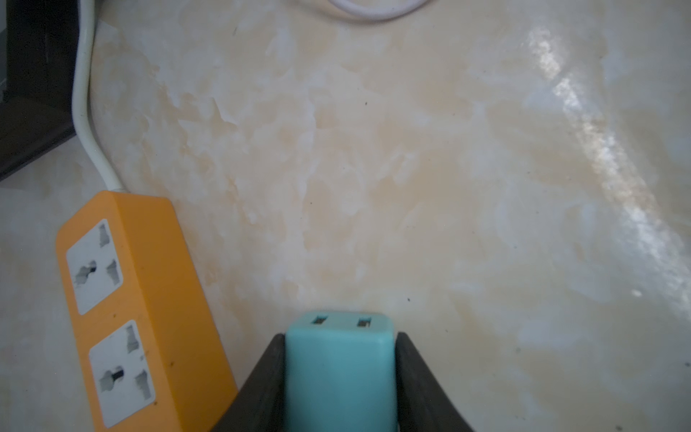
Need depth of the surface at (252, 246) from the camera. roughly 4.9 in
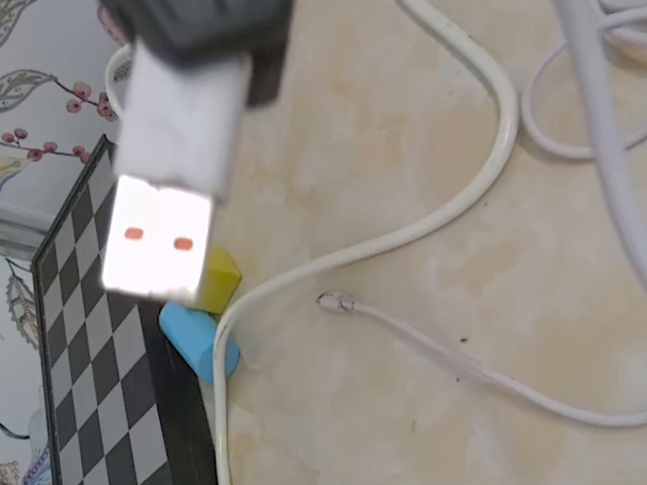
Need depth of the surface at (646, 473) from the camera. roughly 8.8 in
